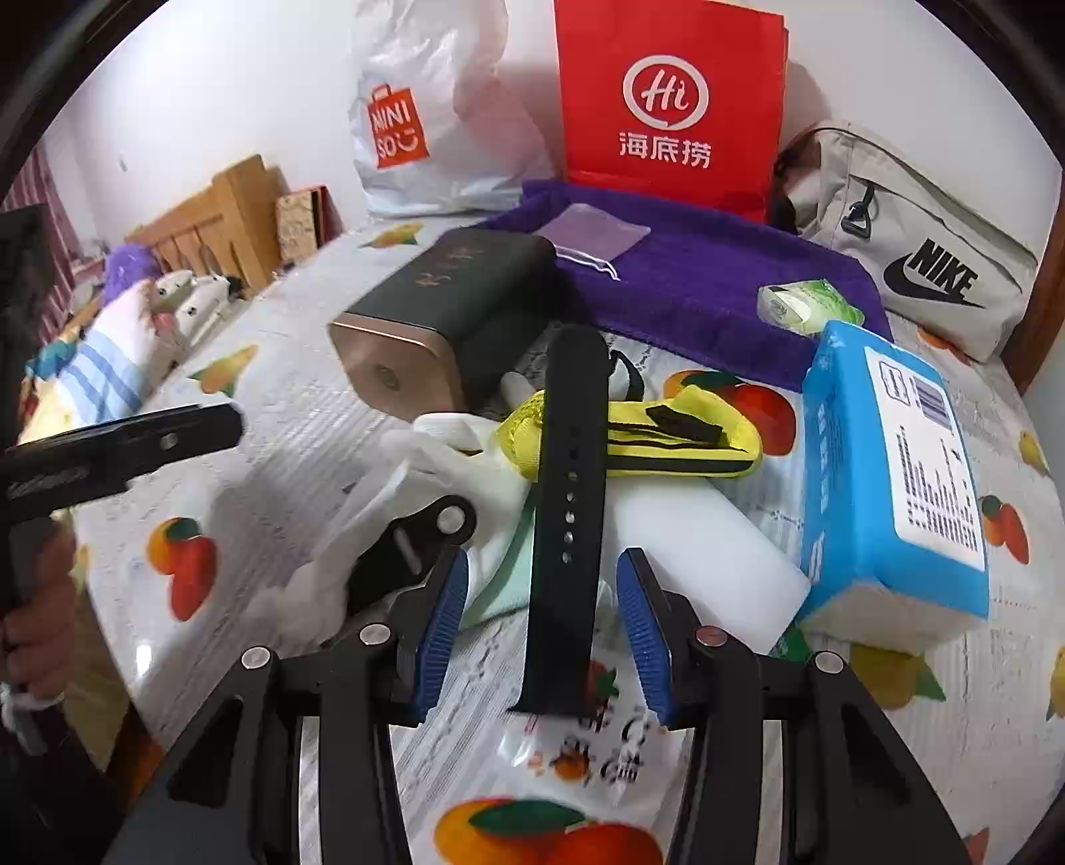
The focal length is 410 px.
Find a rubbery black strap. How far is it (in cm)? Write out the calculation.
Location: (567, 539)
Edges: (536, 517), (602, 524)
Apparent size = √((602 - 536)² + (524 - 517)²) = 66 px
True size ≈ 2.0 cm
Distance from the camera = focal length × true size / apparent size = 410 × 2.0 / 66 = 12.4 cm
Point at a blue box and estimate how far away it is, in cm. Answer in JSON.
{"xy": [874, 571], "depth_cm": 9.7}
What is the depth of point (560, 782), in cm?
11.2
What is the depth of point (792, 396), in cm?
22.0
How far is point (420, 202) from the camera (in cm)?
40.7
